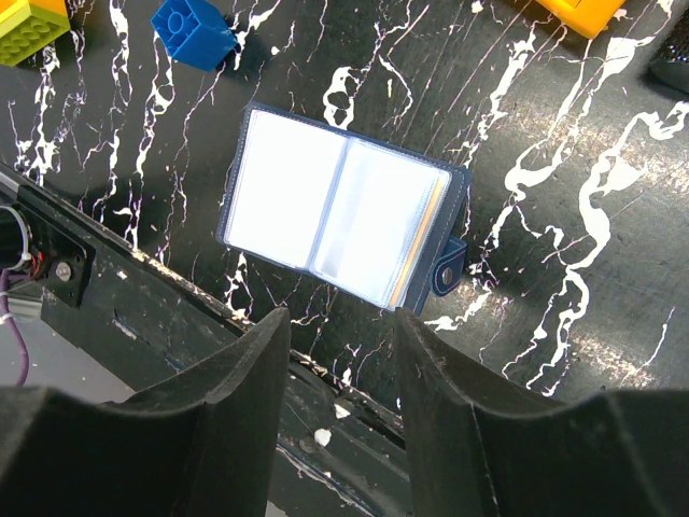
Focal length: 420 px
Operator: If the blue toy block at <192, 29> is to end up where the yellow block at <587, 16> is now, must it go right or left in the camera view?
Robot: right
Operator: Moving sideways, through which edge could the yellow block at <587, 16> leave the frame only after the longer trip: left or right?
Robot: left
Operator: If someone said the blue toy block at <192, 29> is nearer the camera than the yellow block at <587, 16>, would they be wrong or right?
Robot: wrong
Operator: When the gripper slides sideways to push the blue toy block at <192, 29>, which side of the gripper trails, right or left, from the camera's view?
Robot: right
